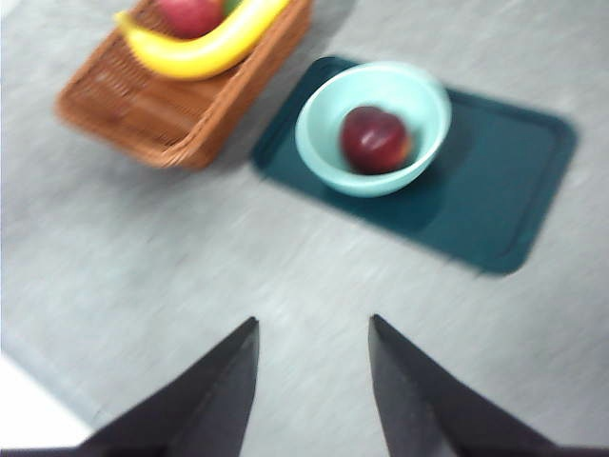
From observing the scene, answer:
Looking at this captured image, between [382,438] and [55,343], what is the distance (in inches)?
11.94

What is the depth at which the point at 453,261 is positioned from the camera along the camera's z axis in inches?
13.65

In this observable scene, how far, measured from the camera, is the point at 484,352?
31.4cm

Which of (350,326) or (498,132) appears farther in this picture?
(498,132)

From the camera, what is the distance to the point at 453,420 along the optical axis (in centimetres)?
7.2

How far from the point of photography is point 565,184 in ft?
1.161

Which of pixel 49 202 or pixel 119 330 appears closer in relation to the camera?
pixel 119 330

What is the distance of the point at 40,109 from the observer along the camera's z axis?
1.796 ft

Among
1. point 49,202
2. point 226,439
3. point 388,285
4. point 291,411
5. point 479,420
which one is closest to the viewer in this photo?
point 479,420

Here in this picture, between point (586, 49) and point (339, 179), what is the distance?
0.277 metres

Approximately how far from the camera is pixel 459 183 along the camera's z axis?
0.373 meters

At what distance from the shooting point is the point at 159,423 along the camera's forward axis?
72 mm

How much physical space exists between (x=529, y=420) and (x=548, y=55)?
32.8cm

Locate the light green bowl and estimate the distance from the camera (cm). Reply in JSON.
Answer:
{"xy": [324, 124], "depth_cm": 39.2}

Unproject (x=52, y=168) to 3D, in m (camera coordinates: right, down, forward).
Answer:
(-0.299, -0.067, 0.497)

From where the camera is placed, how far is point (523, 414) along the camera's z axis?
292mm

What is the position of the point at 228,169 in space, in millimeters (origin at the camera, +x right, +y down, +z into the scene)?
(-85, -59, 439)

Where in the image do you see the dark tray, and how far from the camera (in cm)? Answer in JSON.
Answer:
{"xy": [494, 200], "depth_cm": 35.9}

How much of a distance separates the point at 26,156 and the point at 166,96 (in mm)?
190
